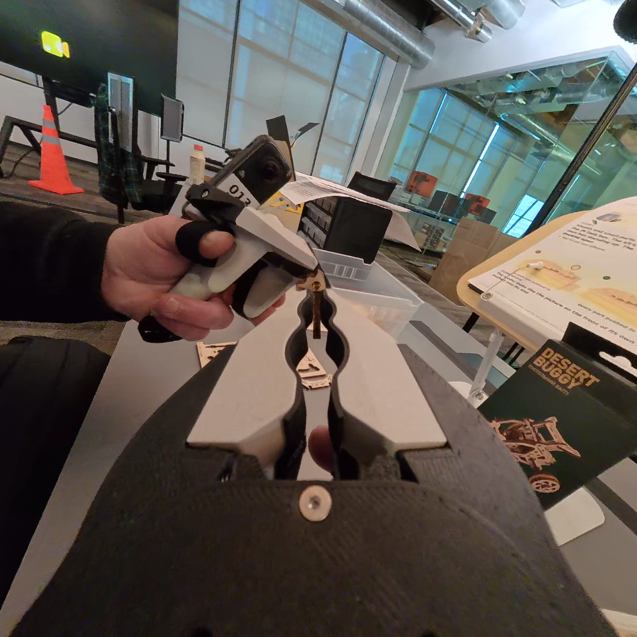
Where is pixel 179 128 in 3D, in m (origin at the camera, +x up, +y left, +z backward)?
(1.718, 1.251, -2.413)

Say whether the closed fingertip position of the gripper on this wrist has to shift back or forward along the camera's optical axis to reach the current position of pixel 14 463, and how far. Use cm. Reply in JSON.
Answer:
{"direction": "forward", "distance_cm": 5.0}

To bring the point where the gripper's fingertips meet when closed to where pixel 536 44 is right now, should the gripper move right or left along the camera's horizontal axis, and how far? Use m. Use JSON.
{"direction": "right", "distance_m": 2.221}

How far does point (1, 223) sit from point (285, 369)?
26.6 cm

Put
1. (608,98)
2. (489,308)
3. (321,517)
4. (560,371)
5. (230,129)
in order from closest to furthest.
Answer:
(321,517), (560,371), (489,308), (608,98), (230,129)

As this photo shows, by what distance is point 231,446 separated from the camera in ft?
0.206

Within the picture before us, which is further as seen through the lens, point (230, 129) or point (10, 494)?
point (230, 129)

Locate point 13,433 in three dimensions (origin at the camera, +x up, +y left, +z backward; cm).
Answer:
(-9.4, 24.9, -21.8)

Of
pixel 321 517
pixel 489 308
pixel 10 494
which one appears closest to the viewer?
pixel 321 517

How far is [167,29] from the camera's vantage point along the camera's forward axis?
2501 millimetres

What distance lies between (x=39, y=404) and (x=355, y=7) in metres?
4.970

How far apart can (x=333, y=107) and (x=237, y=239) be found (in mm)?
5497

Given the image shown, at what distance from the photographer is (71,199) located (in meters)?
2.578

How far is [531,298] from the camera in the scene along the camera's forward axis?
0.335 meters

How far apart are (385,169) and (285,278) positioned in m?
5.599

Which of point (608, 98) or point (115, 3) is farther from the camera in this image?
point (608, 98)

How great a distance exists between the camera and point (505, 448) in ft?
0.207

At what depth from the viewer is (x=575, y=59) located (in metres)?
2.499

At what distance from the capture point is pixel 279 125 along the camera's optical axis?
95.9 cm

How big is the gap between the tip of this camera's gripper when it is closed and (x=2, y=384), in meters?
0.320

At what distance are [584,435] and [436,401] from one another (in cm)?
24.5

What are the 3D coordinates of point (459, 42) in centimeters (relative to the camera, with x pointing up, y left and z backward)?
(356.2, -181.8, -345.0)

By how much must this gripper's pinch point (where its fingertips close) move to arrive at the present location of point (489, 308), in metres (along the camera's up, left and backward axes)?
(-0.001, -0.220, -0.193)

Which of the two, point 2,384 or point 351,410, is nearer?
point 351,410

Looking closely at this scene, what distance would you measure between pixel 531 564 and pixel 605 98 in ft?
14.101

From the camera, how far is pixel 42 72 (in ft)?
7.843

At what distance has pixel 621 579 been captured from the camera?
0.863 feet
